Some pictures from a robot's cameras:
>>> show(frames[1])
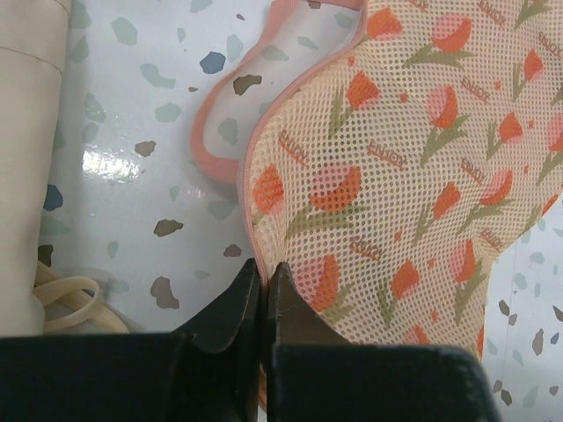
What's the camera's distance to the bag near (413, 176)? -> 18.4 cm
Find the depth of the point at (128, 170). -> 18.1 cm
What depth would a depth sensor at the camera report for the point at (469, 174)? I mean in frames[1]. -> 20.2 cm
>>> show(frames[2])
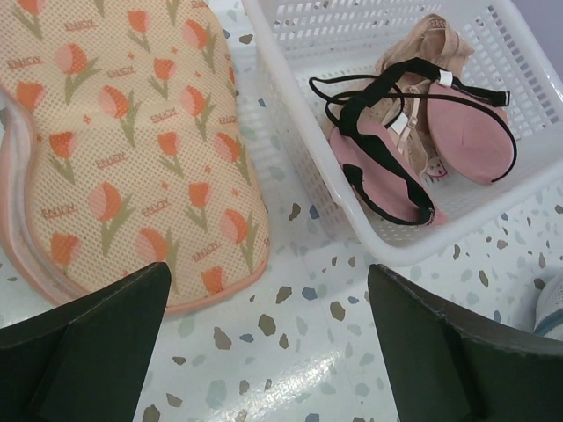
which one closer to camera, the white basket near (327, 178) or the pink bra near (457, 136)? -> The white basket
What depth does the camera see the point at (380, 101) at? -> 36.1 cm
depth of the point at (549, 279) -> 44.7 cm
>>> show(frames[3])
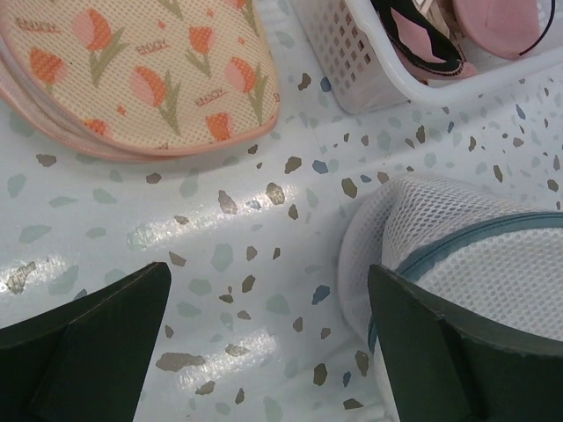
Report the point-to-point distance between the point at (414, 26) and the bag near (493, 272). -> 19.5 cm
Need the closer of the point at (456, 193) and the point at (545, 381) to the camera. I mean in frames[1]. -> The point at (456, 193)
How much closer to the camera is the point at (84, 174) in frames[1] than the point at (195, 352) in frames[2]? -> 9.6 cm
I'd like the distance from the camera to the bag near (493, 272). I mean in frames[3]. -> 17.5 cm
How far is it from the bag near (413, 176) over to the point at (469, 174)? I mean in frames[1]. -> 4.3 cm
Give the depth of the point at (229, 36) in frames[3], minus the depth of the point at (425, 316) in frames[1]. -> 6.2 cm
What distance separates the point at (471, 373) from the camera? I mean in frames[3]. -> 6.8 cm
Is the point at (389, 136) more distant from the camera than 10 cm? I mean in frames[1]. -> Yes
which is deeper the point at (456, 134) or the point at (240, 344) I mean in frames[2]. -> The point at (456, 134)
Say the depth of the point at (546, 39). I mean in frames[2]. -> 57.4 cm
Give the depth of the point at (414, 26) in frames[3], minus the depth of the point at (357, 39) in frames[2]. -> -16.8 cm
